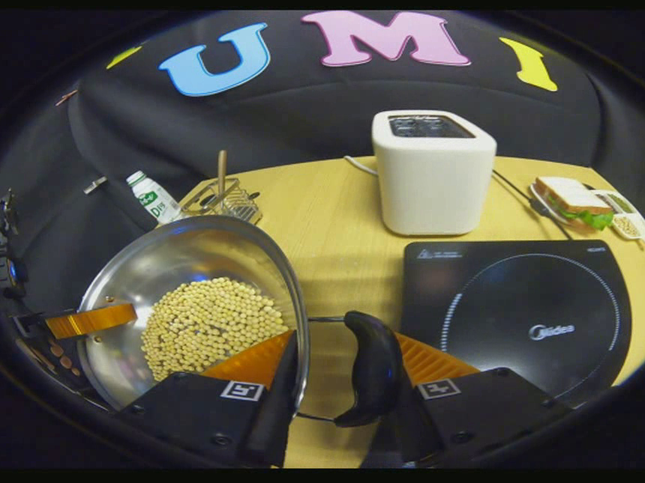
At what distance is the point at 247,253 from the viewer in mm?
191

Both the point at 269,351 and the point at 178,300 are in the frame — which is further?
the point at 178,300

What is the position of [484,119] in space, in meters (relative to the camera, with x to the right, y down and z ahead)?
(0.482, -0.449, 0.433)

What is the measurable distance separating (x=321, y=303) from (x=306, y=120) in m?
0.619

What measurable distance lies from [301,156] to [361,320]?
2.350ft

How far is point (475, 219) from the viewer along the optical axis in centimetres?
23.9

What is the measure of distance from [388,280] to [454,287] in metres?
0.091

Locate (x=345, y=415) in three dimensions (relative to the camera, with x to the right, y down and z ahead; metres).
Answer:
(0.010, 0.100, 0.080)

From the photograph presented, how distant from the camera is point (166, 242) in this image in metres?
0.205

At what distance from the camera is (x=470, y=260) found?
0.608ft

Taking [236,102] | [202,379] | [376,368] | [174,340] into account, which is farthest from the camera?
[236,102]

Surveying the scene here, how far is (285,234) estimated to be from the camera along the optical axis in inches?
14.41

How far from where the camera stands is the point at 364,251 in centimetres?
29.6

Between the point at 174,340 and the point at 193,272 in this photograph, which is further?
the point at 193,272

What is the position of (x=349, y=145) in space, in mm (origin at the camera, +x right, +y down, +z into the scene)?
(79, -350, 660)

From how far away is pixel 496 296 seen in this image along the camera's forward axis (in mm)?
152

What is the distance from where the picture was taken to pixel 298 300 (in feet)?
0.404

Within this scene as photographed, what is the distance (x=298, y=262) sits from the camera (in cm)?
31.5

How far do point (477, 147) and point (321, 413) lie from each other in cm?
33.1

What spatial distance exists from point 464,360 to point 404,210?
20.0 cm

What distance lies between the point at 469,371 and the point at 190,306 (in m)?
0.249

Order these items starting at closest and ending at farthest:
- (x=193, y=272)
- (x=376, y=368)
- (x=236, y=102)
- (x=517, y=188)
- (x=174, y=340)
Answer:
(x=376, y=368)
(x=174, y=340)
(x=193, y=272)
(x=517, y=188)
(x=236, y=102)

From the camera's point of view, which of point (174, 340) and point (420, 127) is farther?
point (420, 127)
